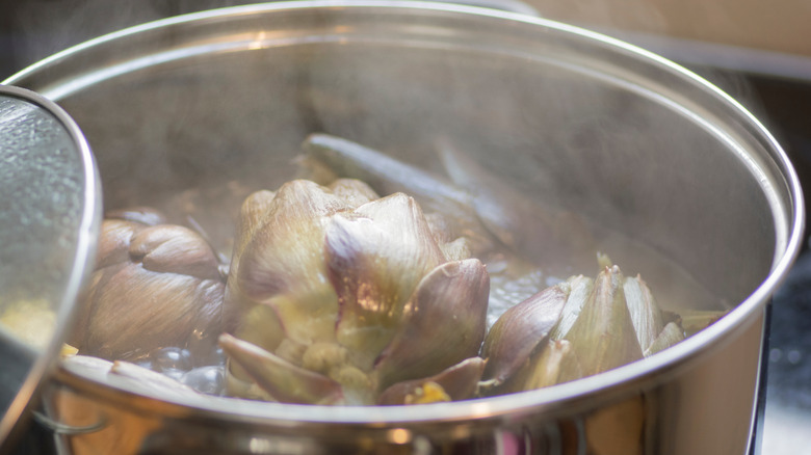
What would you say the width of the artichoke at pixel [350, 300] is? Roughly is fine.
Approximately 8 centimetres.
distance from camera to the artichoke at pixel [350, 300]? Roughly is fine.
Depth: 35 centimetres.
